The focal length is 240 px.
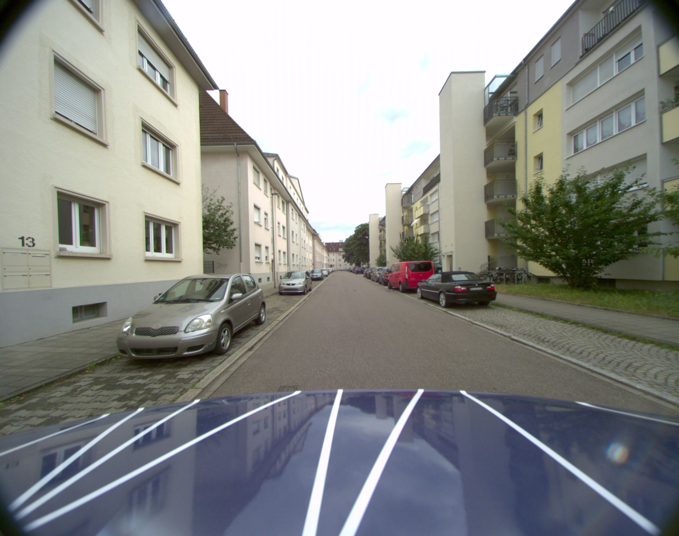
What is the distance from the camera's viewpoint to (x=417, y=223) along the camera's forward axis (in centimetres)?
3957

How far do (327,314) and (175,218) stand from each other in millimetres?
6979

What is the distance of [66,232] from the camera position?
5.71 meters

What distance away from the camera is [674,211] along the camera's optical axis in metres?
5.92

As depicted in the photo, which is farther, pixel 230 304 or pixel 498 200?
pixel 498 200

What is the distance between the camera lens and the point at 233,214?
17.2m

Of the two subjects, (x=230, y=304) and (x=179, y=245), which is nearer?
(x=230, y=304)

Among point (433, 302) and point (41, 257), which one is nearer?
point (41, 257)

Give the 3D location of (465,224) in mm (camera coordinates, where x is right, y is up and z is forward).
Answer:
(9582, 3548, 18365)

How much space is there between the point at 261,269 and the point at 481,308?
16.1 metres

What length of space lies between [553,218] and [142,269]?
15.1 meters

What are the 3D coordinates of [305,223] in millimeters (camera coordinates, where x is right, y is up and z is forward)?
(-6501, 8662, 43734)

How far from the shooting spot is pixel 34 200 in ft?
16.3

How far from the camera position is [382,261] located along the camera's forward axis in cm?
5230

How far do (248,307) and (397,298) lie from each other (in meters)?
8.80

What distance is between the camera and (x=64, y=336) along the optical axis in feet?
17.7

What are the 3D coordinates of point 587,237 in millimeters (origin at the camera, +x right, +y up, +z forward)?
(9387, 1253, 9081)

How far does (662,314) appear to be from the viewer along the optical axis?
604cm

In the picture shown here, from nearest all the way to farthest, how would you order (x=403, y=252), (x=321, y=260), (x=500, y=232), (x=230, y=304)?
(x=230, y=304), (x=500, y=232), (x=403, y=252), (x=321, y=260)

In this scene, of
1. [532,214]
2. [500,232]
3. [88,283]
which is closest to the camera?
[88,283]

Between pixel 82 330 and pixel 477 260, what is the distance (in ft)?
69.4

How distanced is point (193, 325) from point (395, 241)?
40.8 metres

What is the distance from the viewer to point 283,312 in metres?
9.27
